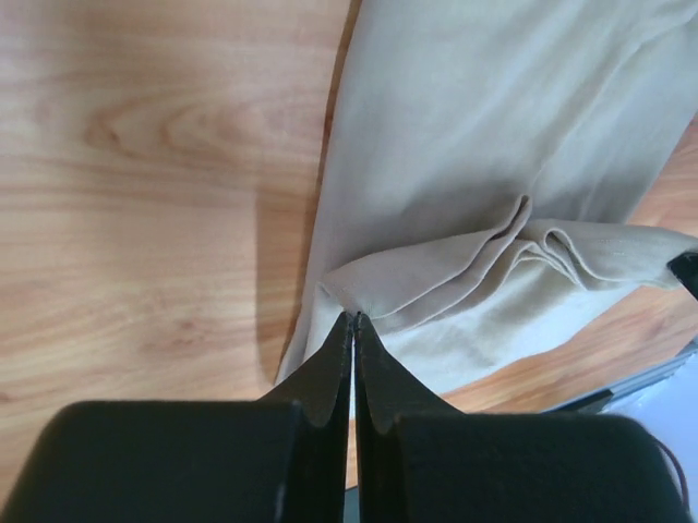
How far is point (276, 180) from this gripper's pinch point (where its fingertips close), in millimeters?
63

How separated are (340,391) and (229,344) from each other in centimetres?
14.6

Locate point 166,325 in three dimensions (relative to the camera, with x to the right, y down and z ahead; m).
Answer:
(-0.084, 0.027, 0.188)

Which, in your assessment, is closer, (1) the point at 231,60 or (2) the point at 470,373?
(1) the point at 231,60

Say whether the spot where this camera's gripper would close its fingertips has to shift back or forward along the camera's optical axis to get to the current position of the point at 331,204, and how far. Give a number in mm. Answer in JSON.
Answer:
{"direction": "forward", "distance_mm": 27}

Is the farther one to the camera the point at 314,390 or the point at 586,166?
the point at 586,166

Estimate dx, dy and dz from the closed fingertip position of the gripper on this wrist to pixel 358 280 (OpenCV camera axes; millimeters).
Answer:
(2, -14, 12)

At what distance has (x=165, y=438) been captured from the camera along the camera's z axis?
0.102 feet

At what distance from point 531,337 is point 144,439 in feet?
0.863

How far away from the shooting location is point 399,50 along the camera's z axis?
0.474ft

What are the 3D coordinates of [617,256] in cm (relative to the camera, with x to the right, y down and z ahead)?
(13.4, -0.4, 21.6)

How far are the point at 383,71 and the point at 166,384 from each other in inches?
6.98

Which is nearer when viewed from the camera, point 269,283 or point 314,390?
point 314,390

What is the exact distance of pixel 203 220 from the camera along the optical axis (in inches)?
6.39

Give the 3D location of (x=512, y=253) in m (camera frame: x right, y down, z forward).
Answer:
(0.076, -0.006, 0.208)

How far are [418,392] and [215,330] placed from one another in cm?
14.4

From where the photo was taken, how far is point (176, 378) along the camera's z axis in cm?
21.3

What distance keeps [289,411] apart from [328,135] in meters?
0.142

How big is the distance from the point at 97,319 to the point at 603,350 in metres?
0.500

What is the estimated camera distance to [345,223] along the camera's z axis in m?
0.180

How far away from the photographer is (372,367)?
0.094 metres

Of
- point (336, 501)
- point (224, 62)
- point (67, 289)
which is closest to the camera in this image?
point (336, 501)

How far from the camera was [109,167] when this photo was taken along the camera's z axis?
13.6 cm

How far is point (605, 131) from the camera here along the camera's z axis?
213mm

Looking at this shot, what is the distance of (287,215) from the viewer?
177 millimetres

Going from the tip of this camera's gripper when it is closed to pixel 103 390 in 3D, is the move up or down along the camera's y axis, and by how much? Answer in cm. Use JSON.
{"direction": "down", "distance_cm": 3.9}

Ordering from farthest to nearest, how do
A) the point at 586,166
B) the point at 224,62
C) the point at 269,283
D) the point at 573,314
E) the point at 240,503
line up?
the point at 573,314
the point at 586,166
the point at 269,283
the point at 224,62
the point at 240,503
